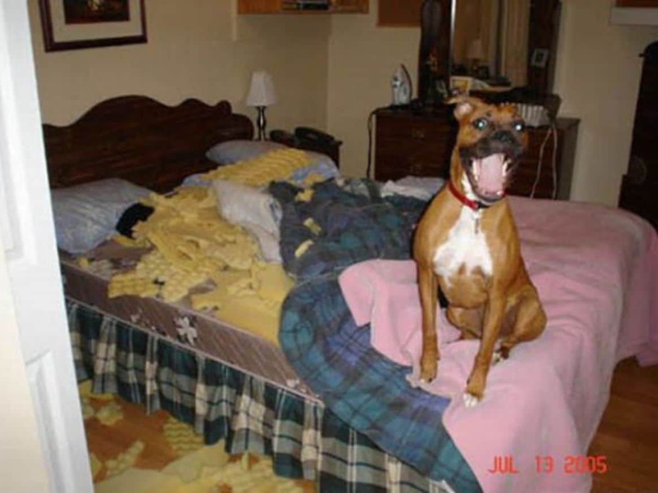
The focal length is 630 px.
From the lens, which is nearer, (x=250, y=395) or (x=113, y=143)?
(x=250, y=395)

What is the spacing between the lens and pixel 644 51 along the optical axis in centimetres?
351

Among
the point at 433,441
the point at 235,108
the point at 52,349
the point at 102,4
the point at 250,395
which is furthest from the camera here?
the point at 235,108

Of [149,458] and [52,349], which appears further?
[149,458]

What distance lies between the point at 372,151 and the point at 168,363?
106 inches

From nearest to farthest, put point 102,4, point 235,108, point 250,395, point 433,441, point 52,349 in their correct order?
point 52,349, point 433,441, point 250,395, point 102,4, point 235,108

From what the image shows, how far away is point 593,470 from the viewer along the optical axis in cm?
207

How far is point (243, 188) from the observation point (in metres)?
2.46

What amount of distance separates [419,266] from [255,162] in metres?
1.60

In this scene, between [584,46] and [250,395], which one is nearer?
[250,395]

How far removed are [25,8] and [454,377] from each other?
3.92ft

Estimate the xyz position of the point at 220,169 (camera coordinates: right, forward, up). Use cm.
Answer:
(-52, 302, 37)

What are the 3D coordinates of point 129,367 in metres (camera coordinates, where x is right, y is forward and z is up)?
(-0.74, 2.33, -0.45)

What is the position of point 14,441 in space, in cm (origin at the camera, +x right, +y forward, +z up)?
(-41, 82, -25)

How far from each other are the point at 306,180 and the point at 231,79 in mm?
1122

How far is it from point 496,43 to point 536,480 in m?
2.98

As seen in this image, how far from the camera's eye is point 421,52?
4081 mm

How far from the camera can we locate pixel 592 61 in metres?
3.75

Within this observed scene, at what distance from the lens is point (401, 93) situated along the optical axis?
4.09 meters

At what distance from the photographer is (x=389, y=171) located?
4073mm

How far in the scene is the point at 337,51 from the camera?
441 cm

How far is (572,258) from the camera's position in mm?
2129

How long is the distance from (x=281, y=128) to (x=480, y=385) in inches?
118
